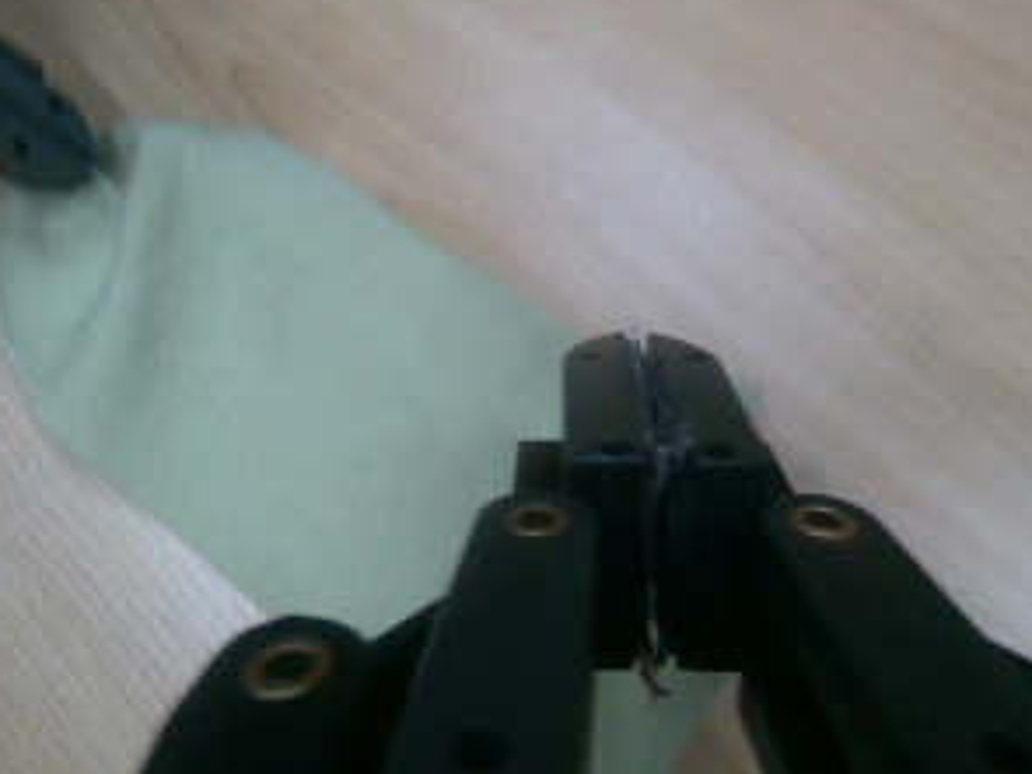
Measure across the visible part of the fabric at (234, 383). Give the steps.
Physical size ≈ 7.7 cm
Edge pixels: (151, 509), (360, 193)
Apparent size = sqrt((360 - 151)^2 + (509 - 193)^2) = 379 px
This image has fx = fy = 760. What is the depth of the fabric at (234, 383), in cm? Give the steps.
Depth = focal length * physical size / apparent size = 760 * 7.7 / 379 = 15.4 cm
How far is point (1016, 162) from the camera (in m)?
0.163
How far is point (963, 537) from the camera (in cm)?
13.7
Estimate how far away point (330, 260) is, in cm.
16.3
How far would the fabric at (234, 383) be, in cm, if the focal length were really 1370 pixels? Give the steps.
Depth = focal length * physical size / apparent size = 1370 * 7.7 / 379 = 27.8 cm
